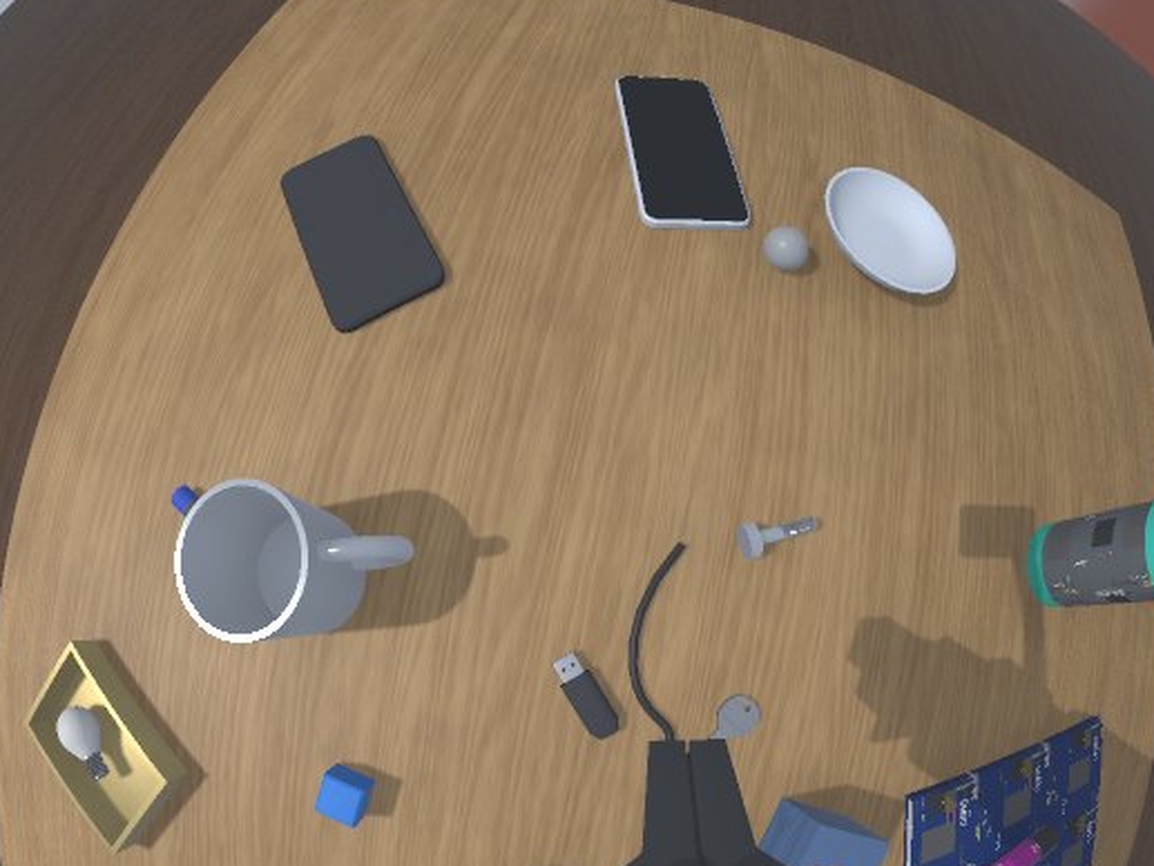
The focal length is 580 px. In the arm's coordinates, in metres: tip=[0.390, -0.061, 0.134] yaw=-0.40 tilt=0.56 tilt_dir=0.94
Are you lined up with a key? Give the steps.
Key: at (735, 717)
Spot straight below the gripper: (603, 679)
Error right in the picture ≈ 0.072 m
Error up in the picture ≈ -0.024 m
Picture right, in the arm's axes = (cos(yaw), sin(yaw)) = (cos(-0.40), sin(-0.40)) = (0.921, -0.389)
Picture up, in the arm's axes = (-sin(yaw), cos(yaw)) = (0.389, 0.921)
Move = error right × picture right + error up × picture up = 0.072 × (0.921, -0.389) + (-0.024) × (0.389, 0.921) = (0.057, -0.050) m
New position = tip + move = (0.390, -0.061) + (0.057, -0.050) = (0.447, -0.111) m
Distance to move = √(0.057² + (-0.050)²) = 0.076 m
Lined up (within 0.02 m)? 0.076 ≥ 0.02, so no
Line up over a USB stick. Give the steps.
USB stick: at (585, 697)
Spot straight below the gripper: (603, 679)
Error right in the picture ≈ -0.009 m
Error up in the picture ≈ -0.008 m
Picture right, in the arm's axes = (cos(yaw), sin(yaw)) = (cos(-0.40), sin(-0.40)) = (0.921, -0.389)
Picture up, in the arm's axes = (-sin(yaw), cos(yaw)) = (0.389, 0.921)
Move = error right × picture right + error up × picture up = -0.009 × (0.921, -0.389) + (-0.008) × (0.389, 0.921) = (-0.011, -0.004) m
New position = tip + move = (0.390, -0.061) + (-0.011, -0.004) = (0.379, -0.065) m
Distance to move = √((-0.011)² + (-0.004)²) = 0.012 m
Lined up before the move (within 0.02 m)? 0.012 < 0.02, so yes
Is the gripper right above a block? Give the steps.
Block: at (824, 844)
Spot straight below the gripper: (603, 679)
Error right in the picture ≈ 0.106 m
Error up in the picture ≈ -0.087 m
Picture right, in the arm's axes = (cos(yaw), sin(yaw)) = (cos(-0.40), sin(-0.40)) = (0.921, -0.389)
Picture up, in the arm's axes = (-sin(yaw), cos(yaw)) = (0.389, 0.921)
Move = error right × picture right + error up × picture up = 0.106 × (0.921, -0.389) + (-0.087) × (0.389, 0.921) = (0.064, -0.121) m
New position = tip + move = (0.390, -0.061) + (0.064, -0.121) = (0.454, -0.182) m
Distance to move = √(0.064² + (-0.121)²) = 0.137 m
Lined up (within 0.02 m)? 0.137 ≥ 0.02, so no
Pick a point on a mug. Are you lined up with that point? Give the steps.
Mug: at (262, 563)
Spot straight below the gripper: (603, 679)
Error right in the picture ≈ -0.190 m
Error up in the picture ≈ 0.056 m
Picture right, in the arm's axes = (cos(yaw), sin(yaw)) = (cos(-0.40), sin(-0.40)) = (0.921, -0.389)
Picture up, in the arm's axes = (-sin(yaw), cos(yaw)) = (0.389, 0.921)
Move = error right × picture right + error up × picture up = -0.190 × (0.921, -0.389) + 0.056 × (0.389, 0.921) = (-0.153, 0.125) m
New position = tip + move = (0.390, -0.061) + (-0.153, 0.125) = (0.237, 0.064) m
Distance to move = √((-0.153)² + 0.125²) = 0.198 m
Lined up (within 0.02 m)? 0.198 ≥ 0.02, so no
